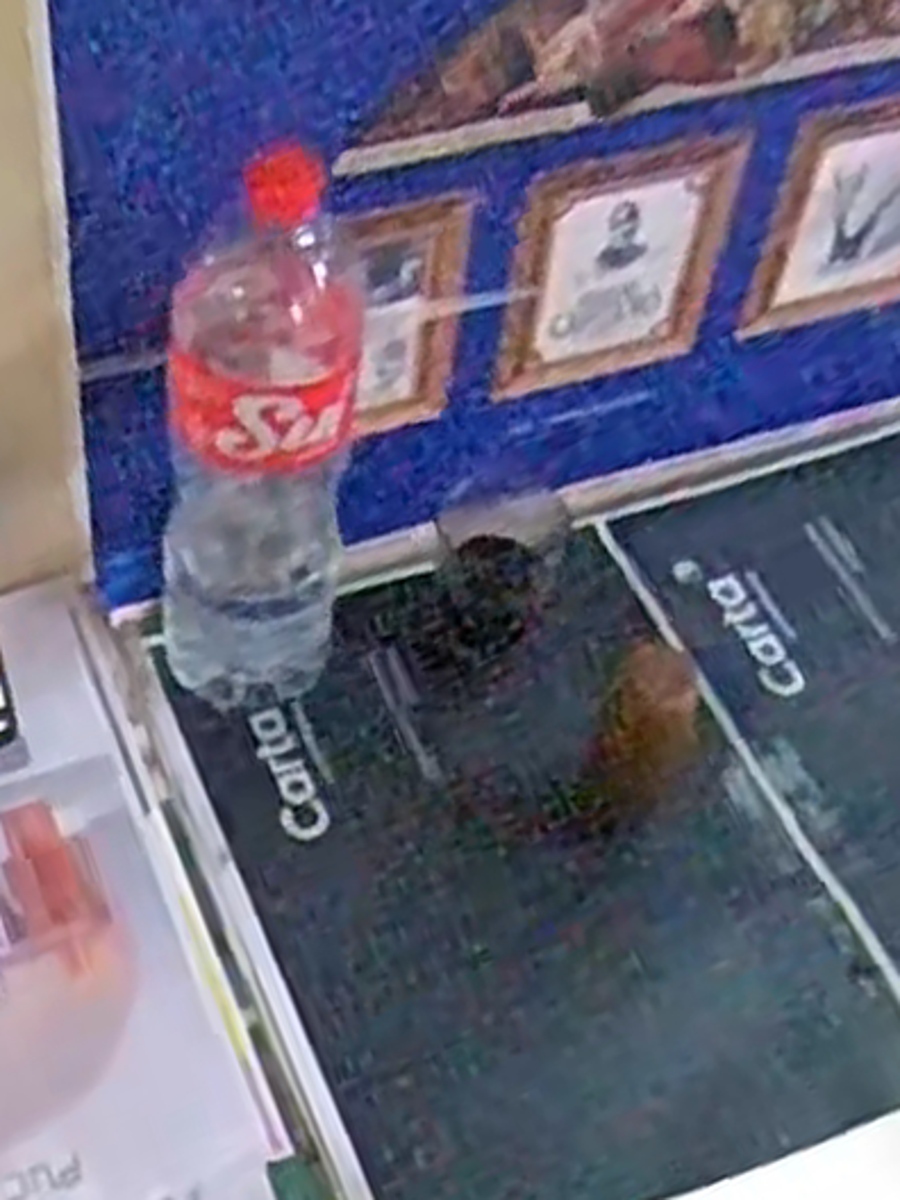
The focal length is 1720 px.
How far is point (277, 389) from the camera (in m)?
0.79
